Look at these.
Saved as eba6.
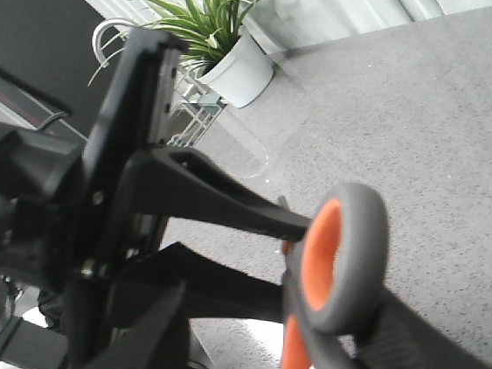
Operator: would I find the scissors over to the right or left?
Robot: Right.
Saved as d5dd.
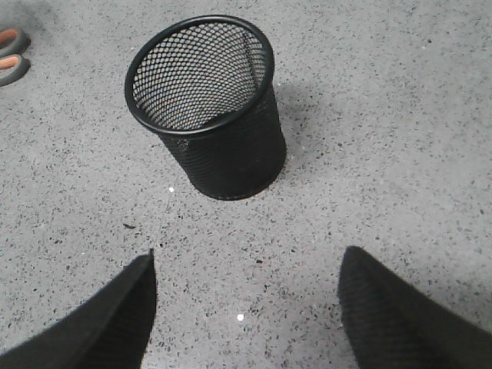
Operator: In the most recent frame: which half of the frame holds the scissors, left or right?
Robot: Left.
